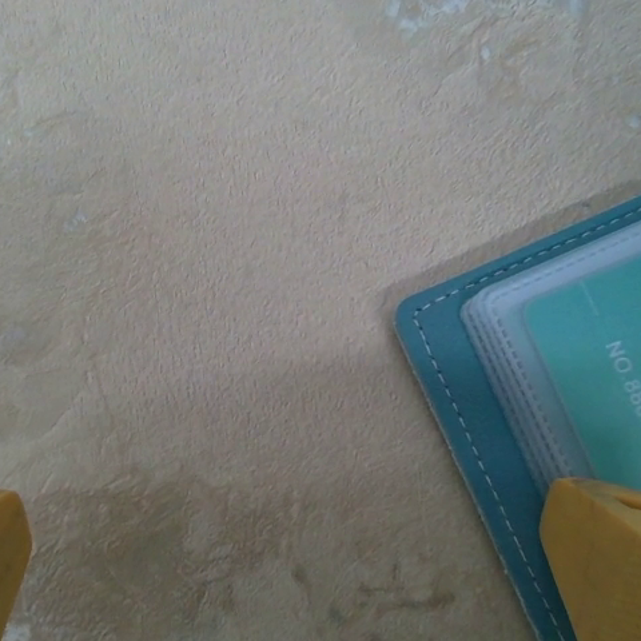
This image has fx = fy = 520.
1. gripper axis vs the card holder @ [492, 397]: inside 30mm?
No.
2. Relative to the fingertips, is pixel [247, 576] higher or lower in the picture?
Pixel [247, 576] is lower in the picture.
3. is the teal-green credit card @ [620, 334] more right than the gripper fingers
Yes.
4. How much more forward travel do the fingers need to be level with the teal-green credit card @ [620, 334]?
Roughly 1.3cm ahead of the tips.
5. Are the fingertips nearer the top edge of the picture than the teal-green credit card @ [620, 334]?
No.
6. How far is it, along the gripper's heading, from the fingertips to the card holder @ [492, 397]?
1.3cm along the approach axis.
